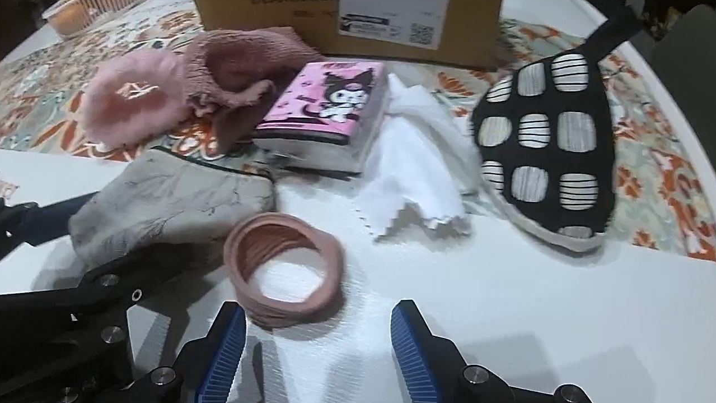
[request] Spin the picture a full turn in its own plane. Which side of the pink tissue pack @ (325, 120) is the grey patterned pouch @ (166, 197) on then, left or right?
A) right B) left
[reply] B) left
[request] After rotating the image 180 degrees, does the grey patterned pouch @ (166, 197) appear to the left of the pink tissue pack @ (325, 120)?
A) yes B) no
[reply] B) no
